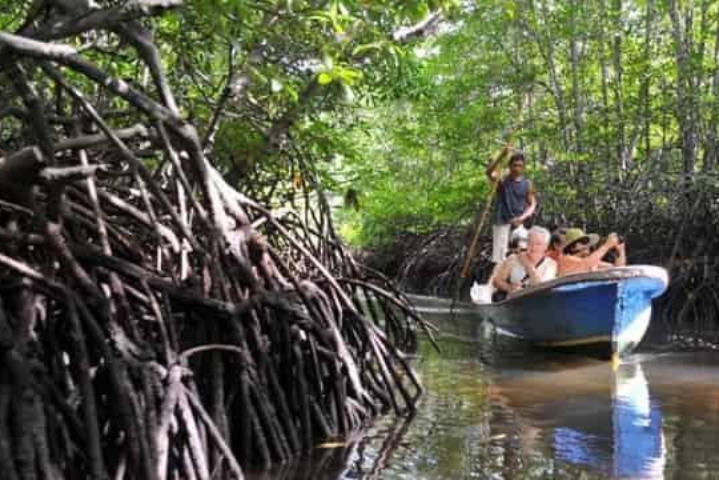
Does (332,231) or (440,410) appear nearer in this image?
(440,410)

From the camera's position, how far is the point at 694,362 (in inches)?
263

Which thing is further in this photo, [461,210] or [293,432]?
[461,210]

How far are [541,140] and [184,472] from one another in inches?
488

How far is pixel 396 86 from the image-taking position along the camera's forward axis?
7931 mm

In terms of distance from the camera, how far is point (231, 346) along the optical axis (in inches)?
131

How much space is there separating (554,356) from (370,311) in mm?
2594

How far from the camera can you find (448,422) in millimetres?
4389

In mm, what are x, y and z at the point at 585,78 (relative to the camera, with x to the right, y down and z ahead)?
(4428, -3174, 15740)

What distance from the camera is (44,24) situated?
343 centimetres

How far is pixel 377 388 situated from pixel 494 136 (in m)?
10.9

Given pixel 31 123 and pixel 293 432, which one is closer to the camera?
pixel 31 123

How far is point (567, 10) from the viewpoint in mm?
12939

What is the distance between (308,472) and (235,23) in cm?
200

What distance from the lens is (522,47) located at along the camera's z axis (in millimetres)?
15857

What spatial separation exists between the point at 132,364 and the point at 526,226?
432 inches

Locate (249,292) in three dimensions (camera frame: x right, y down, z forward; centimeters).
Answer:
(-49, 23, 359)

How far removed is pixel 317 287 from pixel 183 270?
93cm

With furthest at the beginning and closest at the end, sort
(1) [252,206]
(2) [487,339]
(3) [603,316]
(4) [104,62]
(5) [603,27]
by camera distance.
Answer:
(5) [603,27] > (2) [487,339] > (3) [603,316] > (4) [104,62] > (1) [252,206]

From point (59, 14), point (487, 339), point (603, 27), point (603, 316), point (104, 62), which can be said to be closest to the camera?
point (59, 14)

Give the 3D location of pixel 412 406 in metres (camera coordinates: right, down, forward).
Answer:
(0.29, 0.92, 4.46)

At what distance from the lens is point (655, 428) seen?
4.21 m

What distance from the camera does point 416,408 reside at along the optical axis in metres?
4.63
